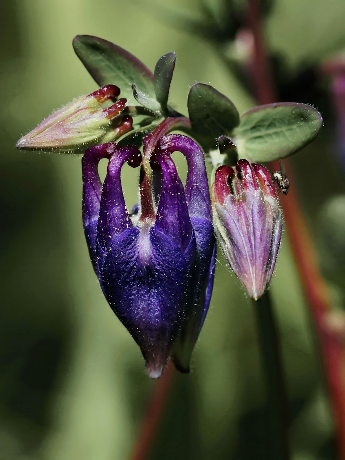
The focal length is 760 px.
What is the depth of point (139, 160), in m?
0.083
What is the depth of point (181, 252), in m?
0.080
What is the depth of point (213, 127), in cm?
9.2
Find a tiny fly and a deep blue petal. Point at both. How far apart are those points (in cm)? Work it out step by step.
Tiny fly: pixel (281, 179), depth ≈ 9.1 cm
Deep blue petal: pixel (148, 288), depth ≈ 8.1 cm
Gap across the image ≈ 2.0 cm
Depth gap = 9.1 - 8.1 = 1.0 cm
Total distance = √(gap across the image² + depth gap²) = √(2.0² + 1.0²) = 2.2 cm
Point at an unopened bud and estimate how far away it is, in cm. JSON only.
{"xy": [80, 123], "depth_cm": 8.5}
